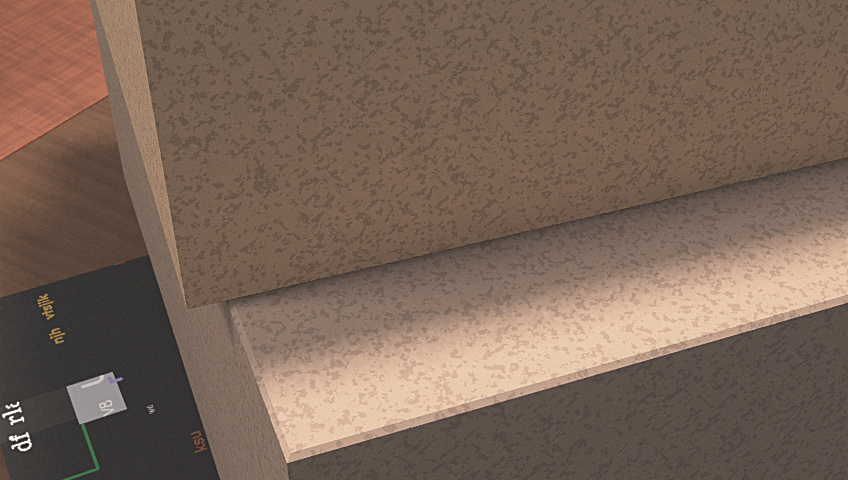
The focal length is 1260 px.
please estimate depth for the spot at (140, 362) -> 12.1 inches
distance the spot at (259, 470) and the spot at (742, 62) -> 3.8 inches
How far into the scene is the spot at (839, 71), counting from the camera? -> 7.6 inches
What's the camera's distance to the spot at (329, 258)? -> 7.2 inches
How far is the spot at (250, 330) from where the picture was taken? -> 7.0 inches
How far is the spot at (259, 470) from me, looking through this camera? -> 7.7 inches
